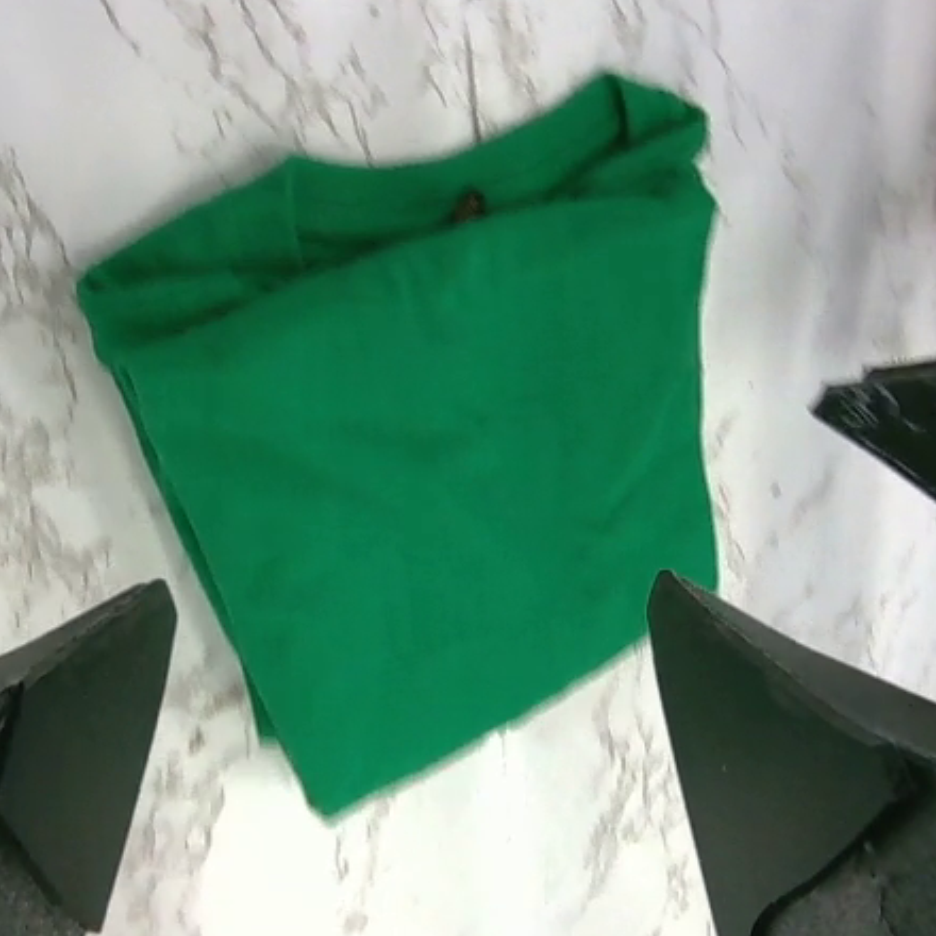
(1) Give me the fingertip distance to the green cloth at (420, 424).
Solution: About 0.129 meters
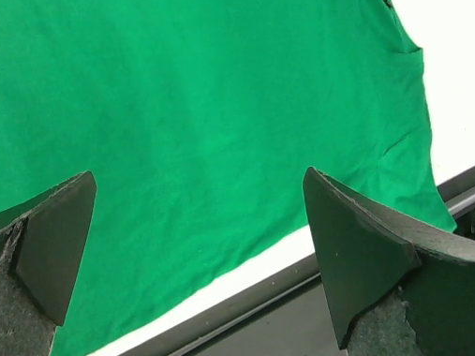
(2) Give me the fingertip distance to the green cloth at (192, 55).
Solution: About 0.247 meters
